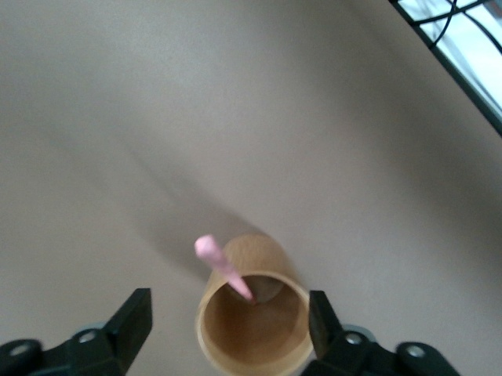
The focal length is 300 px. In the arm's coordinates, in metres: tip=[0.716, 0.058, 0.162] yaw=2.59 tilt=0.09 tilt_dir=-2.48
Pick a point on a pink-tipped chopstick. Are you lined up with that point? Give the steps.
Pink-tipped chopstick: pixel (223, 269)
Going straight down, the gripper lands at: (235, 267)
Offset right in the image ≈ -0.003 m
Offset up in the image ≈ 0.022 m
Image right, in the arm's axes = (cos(yaw), sin(yaw)) = (cos(2.59), sin(2.59)) = (-0.852, 0.524)
Image up, in the arm's axes = (-sin(yaw), cos(yaw)) = (-0.524, -0.852)
Move = offset right · image right + offset up · image up = -0.003 · (-0.852, 0.524) + 0.022 · (-0.524, -0.852) = (-0.009, -0.020) m
New position = tip + move = (0.716, 0.058) + (-0.009, -0.020) = (0.707, 0.038) m
Distance to move = √((-0.009)² + (-0.020)²) = 0.022 m
Lined up (within 0.02 m)? 0.022 ≥ 0.02, so no
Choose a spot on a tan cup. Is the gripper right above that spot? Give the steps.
Tan cup: pixel (252, 333)
Going straight down, the gripper lands at: (235, 267)
Offset right in the image ≈ 0.014 m
Offset up in the image ≈ -0.067 m
Image right, in the arm's axes = (cos(yaw), sin(yaw)) = (cos(2.59), sin(2.59)) = (-0.852, 0.524)
Image up, in the arm's axes = (-sin(yaw), cos(yaw)) = (-0.524, -0.852)
Move = offset right · image right + offset up · image up = 0.014 · (-0.852, 0.524) + (-0.067) · (-0.524, -0.852) = (0.023, 0.064) m
New position = tip + move = (0.716, 0.058) + (0.023, 0.064) = (0.739, 0.122) m
Distance to move = √(0.023² + 0.064²) = 0.068 m
Lined up (within 0.02 m)? 0.068 ≥ 0.02, so no
